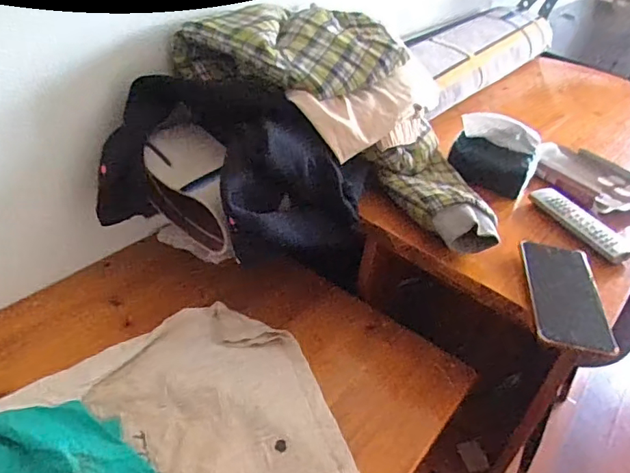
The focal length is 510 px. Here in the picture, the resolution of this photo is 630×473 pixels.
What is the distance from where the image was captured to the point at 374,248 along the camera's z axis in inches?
28.30

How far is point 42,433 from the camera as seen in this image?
0.498 meters

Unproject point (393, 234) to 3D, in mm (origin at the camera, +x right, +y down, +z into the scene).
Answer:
(101, -3, 657)

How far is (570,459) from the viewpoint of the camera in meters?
1.282

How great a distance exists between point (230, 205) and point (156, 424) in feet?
0.789

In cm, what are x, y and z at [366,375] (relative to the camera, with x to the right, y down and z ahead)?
(6.4, 17.3, 63.9)

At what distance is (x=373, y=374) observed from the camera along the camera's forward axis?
64.2 cm

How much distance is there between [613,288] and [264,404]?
1.450 ft

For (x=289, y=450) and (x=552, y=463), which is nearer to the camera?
(x=289, y=450)

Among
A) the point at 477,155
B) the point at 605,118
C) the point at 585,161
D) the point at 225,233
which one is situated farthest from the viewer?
the point at 605,118

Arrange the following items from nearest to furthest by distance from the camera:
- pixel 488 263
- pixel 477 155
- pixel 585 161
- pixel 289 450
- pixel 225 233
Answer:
pixel 289 450 → pixel 225 233 → pixel 488 263 → pixel 477 155 → pixel 585 161

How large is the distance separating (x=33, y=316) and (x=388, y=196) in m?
0.481

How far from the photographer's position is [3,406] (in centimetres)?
51.4

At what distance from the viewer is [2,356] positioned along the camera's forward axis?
586 mm

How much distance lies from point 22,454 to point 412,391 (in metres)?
0.419

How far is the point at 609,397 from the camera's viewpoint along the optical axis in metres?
1.456

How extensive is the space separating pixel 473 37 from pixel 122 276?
2.922 ft

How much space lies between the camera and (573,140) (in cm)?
101.9

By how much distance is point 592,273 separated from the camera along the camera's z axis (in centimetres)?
62.3

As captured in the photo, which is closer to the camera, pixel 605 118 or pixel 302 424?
pixel 302 424

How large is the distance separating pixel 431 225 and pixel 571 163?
40.8 centimetres

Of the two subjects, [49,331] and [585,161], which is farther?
[585,161]

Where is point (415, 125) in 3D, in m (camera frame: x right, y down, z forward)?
(0.148, -0.163, 0.755)
